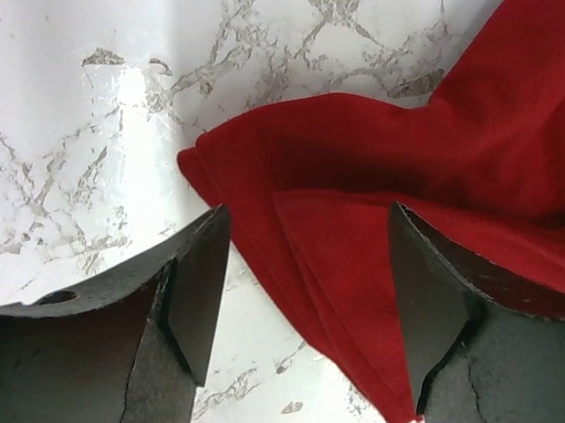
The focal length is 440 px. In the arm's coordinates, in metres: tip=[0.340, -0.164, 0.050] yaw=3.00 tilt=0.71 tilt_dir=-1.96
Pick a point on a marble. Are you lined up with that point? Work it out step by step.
Marble: pixel (122, 23)
Where the gripper would land, going straight down: (295, 199)
Error right in the picture ~ -0.061 m
Error up in the picture ~ 0.067 m
Picture right, in the arm's axes = (cos(yaw), sin(yaw)) = (cos(3.00), sin(3.00)) = (-0.990, 0.141)
Picture up, in the arm's axes = (-sin(yaw), cos(yaw)) = (-0.141, -0.990)
Move = error right * picture right + error up * picture up = -0.061 * (-0.990, 0.141) + 0.067 * (-0.141, -0.990) = (0.051, -0.075) m
Goal = tip + move = (0.340, -0.164) + (0.051, -0.075) = (0.391, -0.239) m
Distance to move = sqrt(0.051**2 + (-0.075)**2) = 0.091 m
Lined up (within 0.02 m)? 0.091 >= 0.02, so no
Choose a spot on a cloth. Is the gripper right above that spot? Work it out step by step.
Cloth: pixel (527, 158)
Where the gripper would land, going straight down: (295, 199)
Error right in the picture ~ 0.107 m
Error up in the picture ~ 0.010 m
Picture right, in the arm's axes = (cos(yaw), sin(yaw)) = (cos(3.00), sin(3.00)) = (-0.990, 0.141)
Picture up, in the arm's axes = (-sin(yaw), cos(yaw)) = (-0.141, -0.990)
Move = error right * picture right + error up * picture up = 0.107 * (-0.990, 0.141) + 0.010 * (-0.141, -0.990) = (-0.107, 0.005) m
Goal = tip + move = (0.340, -0.164) + (-0.107, 0.005) = (0.233, -0.159) m
Distance to move = sqrt((-0.107)**2 + 0.005**2) = 0.107 m
Lined up (within 0.02 m)? 0.107 >= 0.02, so no
